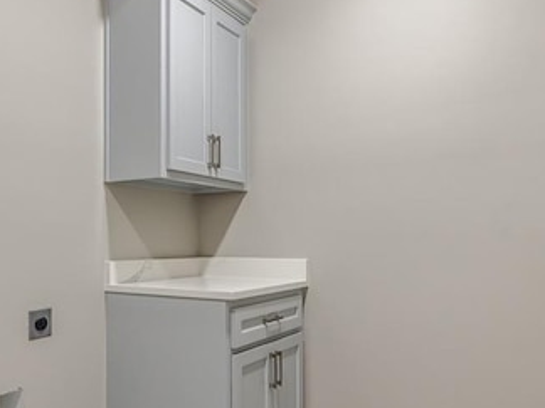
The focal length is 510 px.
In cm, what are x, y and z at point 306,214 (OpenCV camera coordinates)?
(15, 6, 260)

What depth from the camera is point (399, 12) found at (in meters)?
2.47

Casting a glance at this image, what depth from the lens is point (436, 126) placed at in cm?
237

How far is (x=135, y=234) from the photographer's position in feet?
7.88

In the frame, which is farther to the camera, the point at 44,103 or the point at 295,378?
the point at 295,378

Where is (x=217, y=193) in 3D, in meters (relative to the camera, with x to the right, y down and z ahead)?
(-0.31, -0.05, 2.82)

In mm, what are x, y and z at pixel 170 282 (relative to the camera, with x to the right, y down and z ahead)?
(-482, 372, 2336)

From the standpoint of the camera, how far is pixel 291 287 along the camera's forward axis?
93.8 inches

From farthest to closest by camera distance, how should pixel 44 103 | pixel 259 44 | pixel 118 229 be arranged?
pixel 259 44
pixel 118 229
pixel 44 103

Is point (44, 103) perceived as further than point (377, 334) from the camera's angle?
No

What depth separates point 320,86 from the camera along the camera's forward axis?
2618 millimetres

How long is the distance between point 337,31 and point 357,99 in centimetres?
36

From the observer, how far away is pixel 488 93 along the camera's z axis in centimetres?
229

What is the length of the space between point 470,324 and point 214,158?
1.31 m

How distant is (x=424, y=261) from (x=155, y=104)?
1.33 metres

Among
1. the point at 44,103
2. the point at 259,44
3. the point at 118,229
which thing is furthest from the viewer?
the point at 259,44

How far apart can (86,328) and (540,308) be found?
182cm

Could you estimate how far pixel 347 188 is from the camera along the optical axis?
99.2 inches

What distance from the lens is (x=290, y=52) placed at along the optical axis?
2700mm

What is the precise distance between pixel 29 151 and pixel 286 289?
1.24 meters

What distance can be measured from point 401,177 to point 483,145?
1.10 feet

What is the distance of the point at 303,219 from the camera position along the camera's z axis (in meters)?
2.60
